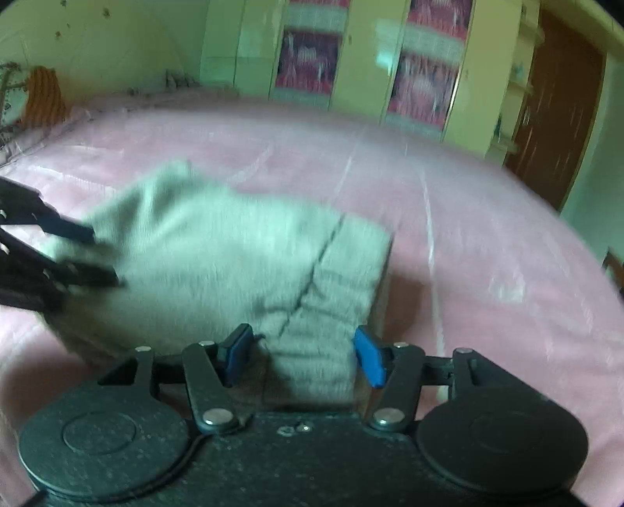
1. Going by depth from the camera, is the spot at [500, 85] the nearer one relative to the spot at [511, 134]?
yes
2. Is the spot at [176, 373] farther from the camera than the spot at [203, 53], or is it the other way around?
spot at [203, 53]
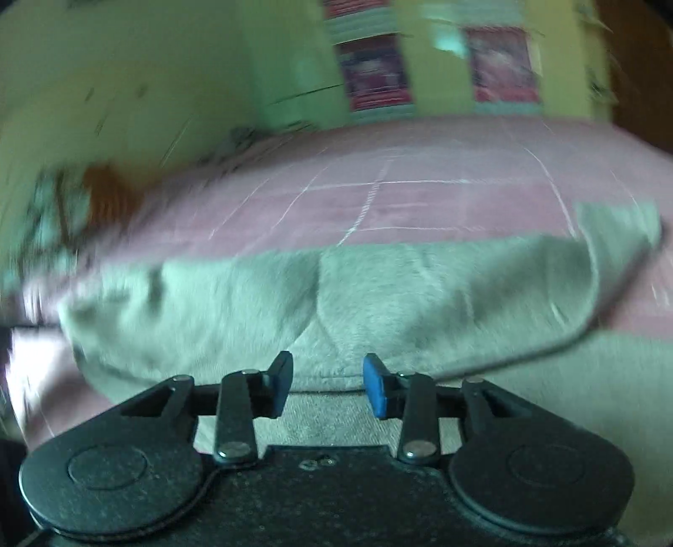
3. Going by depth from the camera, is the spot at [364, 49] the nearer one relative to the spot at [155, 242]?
no
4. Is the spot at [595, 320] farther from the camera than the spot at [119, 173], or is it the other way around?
spot at [119, 173]
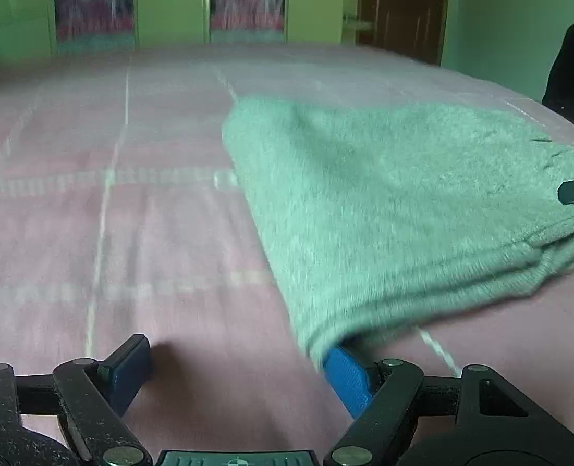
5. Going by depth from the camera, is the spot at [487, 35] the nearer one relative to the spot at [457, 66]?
yes
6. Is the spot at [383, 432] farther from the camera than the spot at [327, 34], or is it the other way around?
spot at [327, 34]
